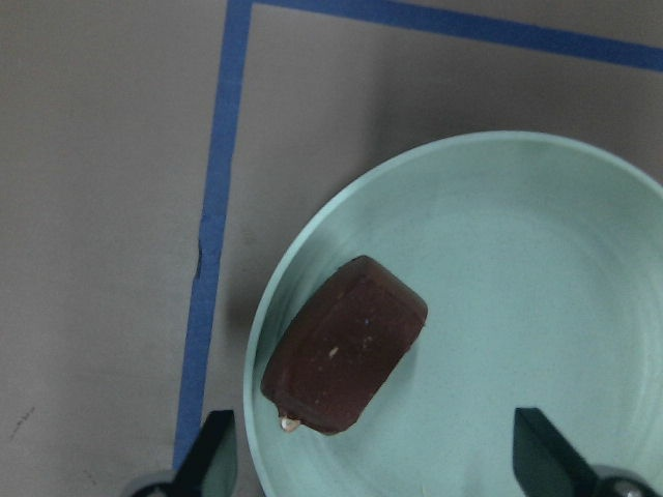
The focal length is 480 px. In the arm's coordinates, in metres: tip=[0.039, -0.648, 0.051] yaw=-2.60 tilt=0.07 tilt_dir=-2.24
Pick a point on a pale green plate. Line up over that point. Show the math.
Pale green plate: pixel (525, 235)
Spot straight below the gripper: (369, 414)
Error right in the image: about 0.073 m
Error up in the image: about 0.059 m
Image right, in the arm's axes = (cos(yaw), sin(yaw)) = (cos(-2.60), sin(-2.60)) = (-0.857, -0.516)
Image up, in the arm's axes = (-sin(yaw), cos(yaw)) = (0.516, -0.857)
Move = error right * image right + error up * image up = 0.073 * (-0.857, -0.516) + 0.059 * (0.516, -0.857) = (-0.032, -0.088) m
New position = tip + move = (0.039, -0.648) + (-0.032, -0.088) = (0.007, -0.736) m
Length of the move = sqrt((-0.032)^2 + (-0.088)^2) = 0.094 m
Lined up before the move (within 0.02 m)? 0.094 >= 0.02, so no
